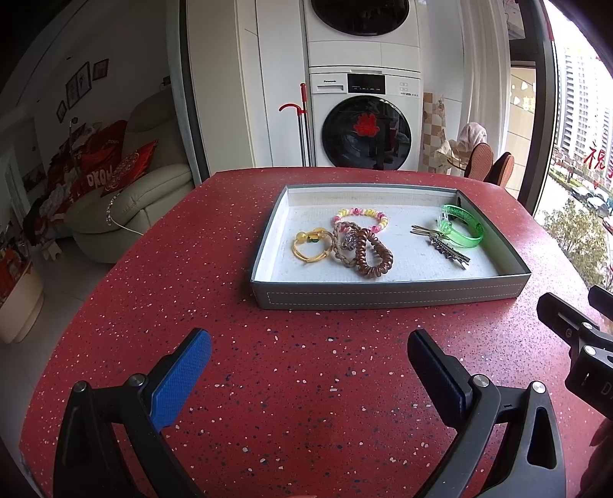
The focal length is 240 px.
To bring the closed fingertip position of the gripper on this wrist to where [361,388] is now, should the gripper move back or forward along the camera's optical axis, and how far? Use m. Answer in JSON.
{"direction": "forward", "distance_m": 0.021}

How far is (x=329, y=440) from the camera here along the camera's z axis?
12.3 cm

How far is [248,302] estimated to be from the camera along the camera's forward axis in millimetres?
223

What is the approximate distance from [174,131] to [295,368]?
5.030 feet

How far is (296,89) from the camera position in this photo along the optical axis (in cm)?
102.4

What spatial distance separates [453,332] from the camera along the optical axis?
176mm

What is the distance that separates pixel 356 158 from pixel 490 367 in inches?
49.85

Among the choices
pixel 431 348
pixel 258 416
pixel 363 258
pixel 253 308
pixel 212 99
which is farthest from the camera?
pixel 212 99

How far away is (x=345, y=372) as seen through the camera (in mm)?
163

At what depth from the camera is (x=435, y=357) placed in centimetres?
8.0

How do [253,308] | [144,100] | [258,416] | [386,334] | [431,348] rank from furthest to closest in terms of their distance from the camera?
[144,100]
[253,308]
[386,334]
[258,416]
[431,348]

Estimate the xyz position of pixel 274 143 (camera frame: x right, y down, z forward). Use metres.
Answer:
(-0.203, -0.693, 1.249)

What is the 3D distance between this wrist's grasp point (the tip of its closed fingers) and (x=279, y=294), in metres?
0.071

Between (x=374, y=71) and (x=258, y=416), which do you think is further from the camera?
(x=374, y=71)

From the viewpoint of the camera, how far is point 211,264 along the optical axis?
273 millimetres

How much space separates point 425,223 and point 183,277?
0.329 m

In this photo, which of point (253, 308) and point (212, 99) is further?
point (212, 99)

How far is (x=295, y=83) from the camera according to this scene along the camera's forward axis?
3.288ft

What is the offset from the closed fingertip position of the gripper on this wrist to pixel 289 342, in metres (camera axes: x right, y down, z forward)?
(-0.016, 0.032, 0.056)

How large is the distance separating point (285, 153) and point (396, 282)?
4.270ft

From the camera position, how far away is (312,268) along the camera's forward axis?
249mm

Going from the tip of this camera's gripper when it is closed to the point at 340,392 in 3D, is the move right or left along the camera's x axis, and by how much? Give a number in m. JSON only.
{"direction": "right", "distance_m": 0.022}

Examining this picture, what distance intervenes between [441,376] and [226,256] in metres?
0.266

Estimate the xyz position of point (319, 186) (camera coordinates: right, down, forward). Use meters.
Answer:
(0.015, -0.115, 0.347)

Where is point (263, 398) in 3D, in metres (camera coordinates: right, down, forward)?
(-0.033, 0.099, 0.150)

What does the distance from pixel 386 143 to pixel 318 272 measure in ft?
3.838

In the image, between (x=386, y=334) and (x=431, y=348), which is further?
(x=386, y=334)
